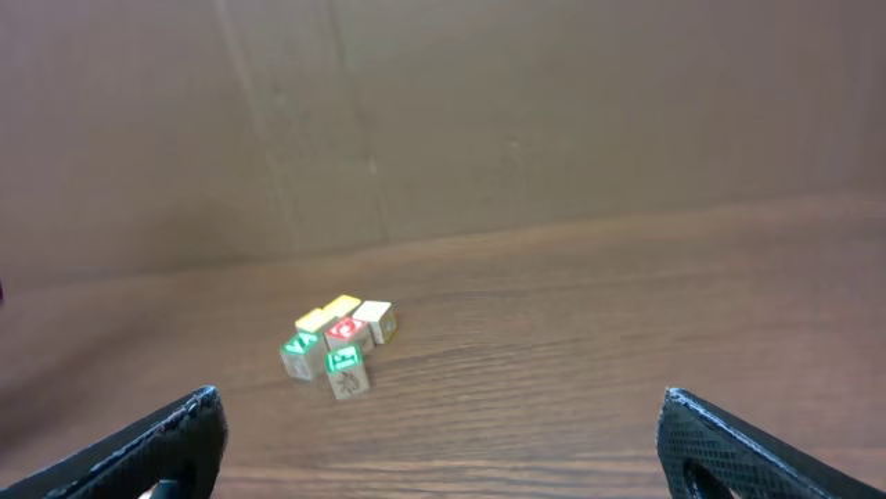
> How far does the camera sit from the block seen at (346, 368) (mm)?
367 millimetres
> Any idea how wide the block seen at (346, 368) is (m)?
0.03 metres
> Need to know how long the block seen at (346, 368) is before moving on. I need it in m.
0.04 metres
